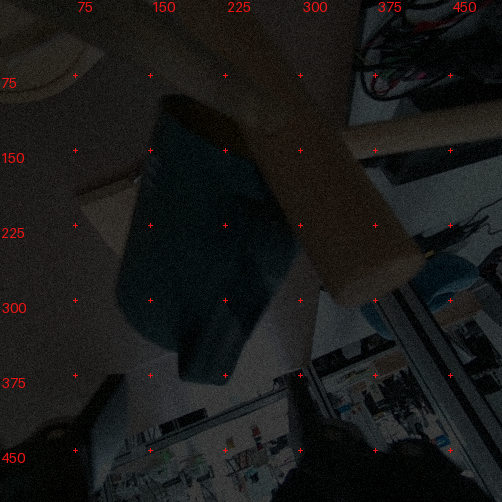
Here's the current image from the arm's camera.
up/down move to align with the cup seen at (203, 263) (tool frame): up by 6.2 centimetres
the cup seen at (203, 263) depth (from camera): 13.3 centimetres
